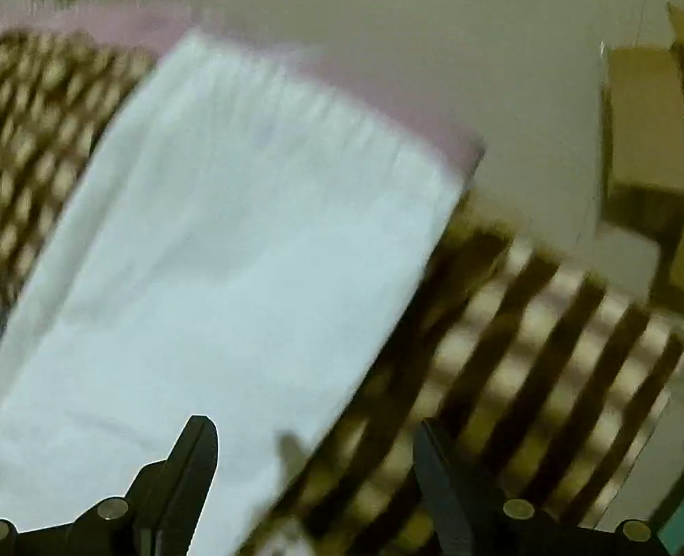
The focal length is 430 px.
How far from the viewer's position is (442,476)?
0.084m

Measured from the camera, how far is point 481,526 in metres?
0.066

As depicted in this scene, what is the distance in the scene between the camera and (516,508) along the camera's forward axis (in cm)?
6.7

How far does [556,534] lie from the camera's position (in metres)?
0.059

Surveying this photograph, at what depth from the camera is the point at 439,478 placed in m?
0.085

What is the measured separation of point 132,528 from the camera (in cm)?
6.0

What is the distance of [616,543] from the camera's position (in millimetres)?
54
